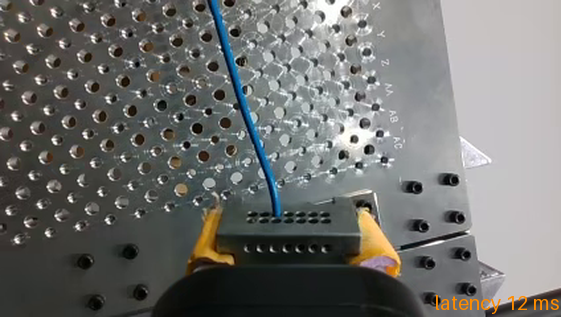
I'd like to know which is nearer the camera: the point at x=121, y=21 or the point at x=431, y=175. point at x=121, y=21
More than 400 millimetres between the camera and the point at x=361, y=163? Nope
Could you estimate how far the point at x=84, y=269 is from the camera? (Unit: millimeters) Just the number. 276
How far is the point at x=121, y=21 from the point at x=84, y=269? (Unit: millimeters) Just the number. 170
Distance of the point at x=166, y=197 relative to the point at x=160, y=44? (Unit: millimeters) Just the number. 104
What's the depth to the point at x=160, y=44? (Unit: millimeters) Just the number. 268
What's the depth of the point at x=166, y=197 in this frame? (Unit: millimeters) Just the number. 279
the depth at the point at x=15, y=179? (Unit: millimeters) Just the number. 264
